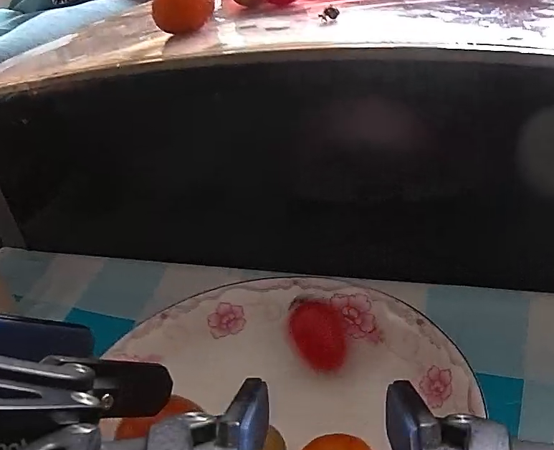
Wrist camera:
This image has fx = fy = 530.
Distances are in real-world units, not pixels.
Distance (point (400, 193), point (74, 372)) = 0.18 m
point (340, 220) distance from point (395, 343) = 0.07 m
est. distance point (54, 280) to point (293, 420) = 0.23 m
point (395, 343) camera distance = 0.24 m
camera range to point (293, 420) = 0.23 m
